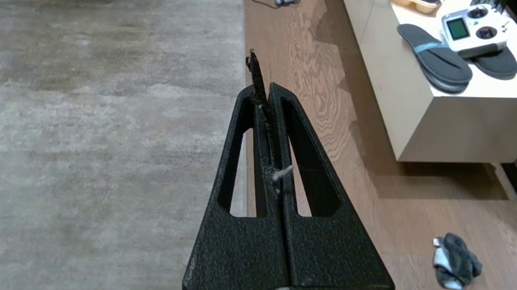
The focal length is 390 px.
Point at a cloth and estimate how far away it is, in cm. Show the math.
Position in the image: (456, 261)
Edges: (436, 274), (468, 249)
Span in pixels = sqrt((468 - 436)^2 + (274 - 249)^2) = 41 px
Physical span: about 11.3 cm
Depth = focal length * physical span / span in pixels = 390 * 11.3 / 41 = 107.5 cm
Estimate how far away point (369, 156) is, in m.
1.38
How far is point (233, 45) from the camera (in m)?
1.76
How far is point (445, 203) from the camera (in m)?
1.26
